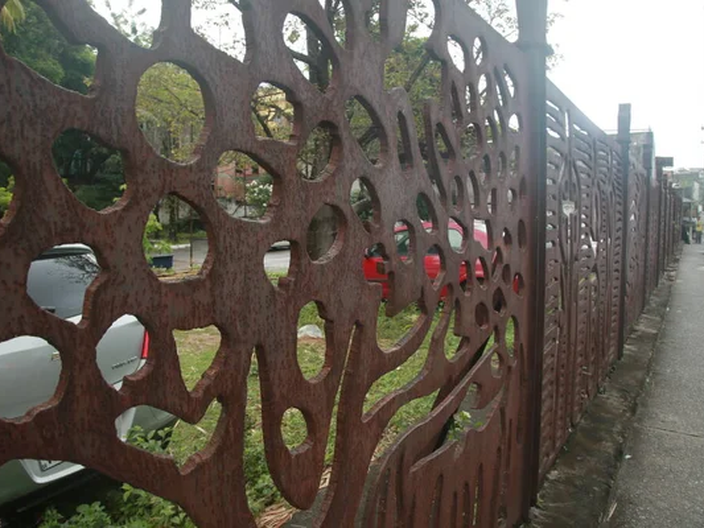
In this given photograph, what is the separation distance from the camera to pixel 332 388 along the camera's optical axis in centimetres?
124

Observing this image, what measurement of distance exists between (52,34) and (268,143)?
13942 mm

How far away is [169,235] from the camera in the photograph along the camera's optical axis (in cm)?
2125

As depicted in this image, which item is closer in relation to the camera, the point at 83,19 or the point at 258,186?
the point at 83,19

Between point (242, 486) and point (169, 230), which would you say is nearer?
point (242, 486)

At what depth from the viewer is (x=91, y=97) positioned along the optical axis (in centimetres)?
75

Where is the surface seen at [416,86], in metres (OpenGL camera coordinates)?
(0.85, 2.35, -7.80)

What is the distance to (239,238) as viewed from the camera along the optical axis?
0.99 metres

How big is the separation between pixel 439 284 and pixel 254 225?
0.71 meters

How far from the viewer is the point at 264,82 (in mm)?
1011

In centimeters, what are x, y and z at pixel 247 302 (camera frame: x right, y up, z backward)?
(-18, -7, -102)

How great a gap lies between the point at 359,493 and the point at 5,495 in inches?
67.8

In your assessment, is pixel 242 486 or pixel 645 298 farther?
pixel 645 298

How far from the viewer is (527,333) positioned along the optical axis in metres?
2.33

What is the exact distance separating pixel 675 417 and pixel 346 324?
11.6ft

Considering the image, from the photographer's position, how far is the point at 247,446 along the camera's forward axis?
306cm

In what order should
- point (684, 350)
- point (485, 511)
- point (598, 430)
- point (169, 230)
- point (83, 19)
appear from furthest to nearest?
point (169, 230), point (684, 350), point (598, 430), point (485, 511), point (83, 19)

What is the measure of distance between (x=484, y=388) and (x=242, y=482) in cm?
111

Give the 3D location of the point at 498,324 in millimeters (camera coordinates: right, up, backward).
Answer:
(499, -205, -2016)

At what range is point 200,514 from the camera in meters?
0.99

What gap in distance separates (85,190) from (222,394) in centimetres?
1949

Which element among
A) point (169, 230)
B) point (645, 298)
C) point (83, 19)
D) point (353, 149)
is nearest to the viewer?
point (83, 19)

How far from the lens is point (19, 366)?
2.23 m
